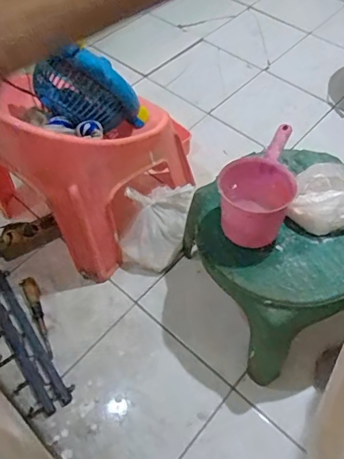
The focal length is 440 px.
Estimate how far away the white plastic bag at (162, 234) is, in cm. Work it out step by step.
Endpoints: (157, 187), (157, 273)
Physical size ≈ 21.8 cm
Size in pixels = 273 - 187 = 86 px
Depth = focal length · physical size / size in pixels = 440 · 21.8 / 86 = 111.5 cm
